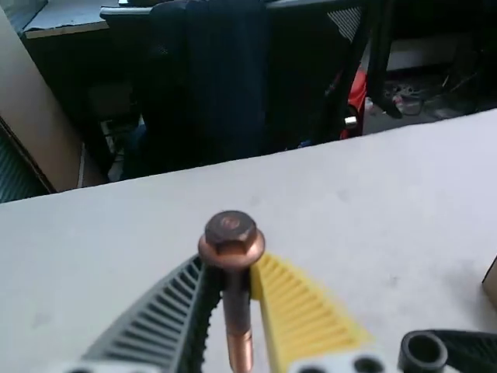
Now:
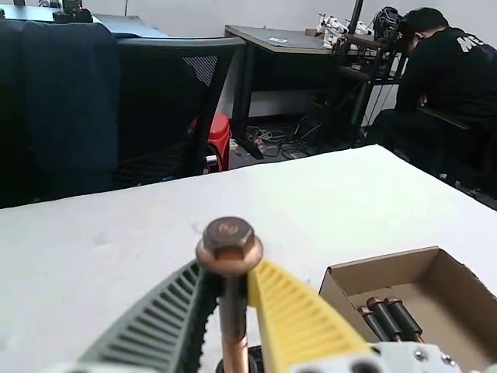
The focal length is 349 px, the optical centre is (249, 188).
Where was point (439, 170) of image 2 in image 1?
out of view
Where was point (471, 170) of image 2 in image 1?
out of view
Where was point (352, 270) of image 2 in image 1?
out of view
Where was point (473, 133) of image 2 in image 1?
out of view
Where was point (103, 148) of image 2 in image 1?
[250, 115]
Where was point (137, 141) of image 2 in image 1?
[279, 106]
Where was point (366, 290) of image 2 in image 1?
out of view
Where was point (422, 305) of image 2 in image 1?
out of view
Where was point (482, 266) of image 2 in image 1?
out of view
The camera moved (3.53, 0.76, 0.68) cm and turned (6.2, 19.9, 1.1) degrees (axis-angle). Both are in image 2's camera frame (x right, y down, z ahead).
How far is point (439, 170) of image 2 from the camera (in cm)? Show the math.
Same point in image 1: out of view, so can't triangulate
Depth: about 156.3 cm
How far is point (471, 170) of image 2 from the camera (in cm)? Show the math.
Same point in image 1: out of view, so can't triangulate
Depth: about 148.5 cm
